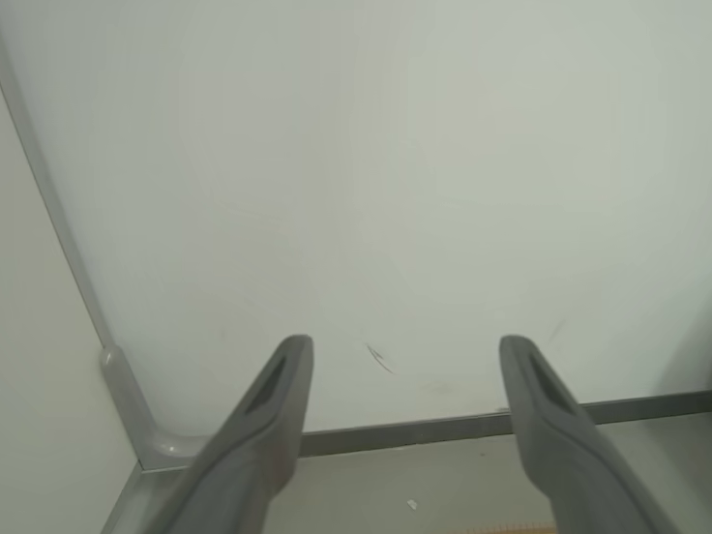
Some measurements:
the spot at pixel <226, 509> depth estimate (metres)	0.065
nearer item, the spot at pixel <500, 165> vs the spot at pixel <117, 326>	spot at pixel <500, 165>
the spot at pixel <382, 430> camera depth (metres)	0.728
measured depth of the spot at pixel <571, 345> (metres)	0.662
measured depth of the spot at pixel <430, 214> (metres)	0.570
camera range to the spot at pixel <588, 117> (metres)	0.512
